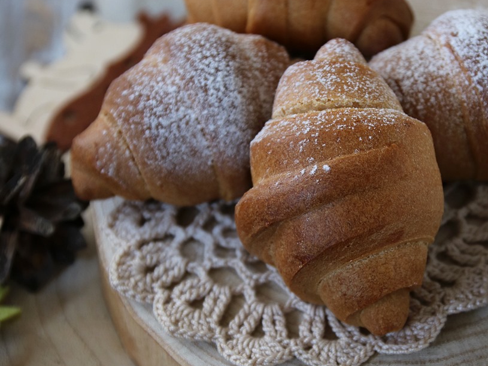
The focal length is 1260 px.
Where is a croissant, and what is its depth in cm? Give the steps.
Location: (342, 192)
Opposite edges: (322, 48), (373, 333)
Apparent span = √((373 - 322)² + (333 - 48)²) = 290 px
Real span ≈ 10.0 cm
Depth = focal length × real span / apparent span = 1260 × 10.0 / 290 = 43.4 cm
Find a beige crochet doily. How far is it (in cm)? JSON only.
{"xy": [270, 312], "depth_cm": 46.1}
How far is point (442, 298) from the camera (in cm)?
46.1
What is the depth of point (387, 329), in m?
0.440
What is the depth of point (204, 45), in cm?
48.2
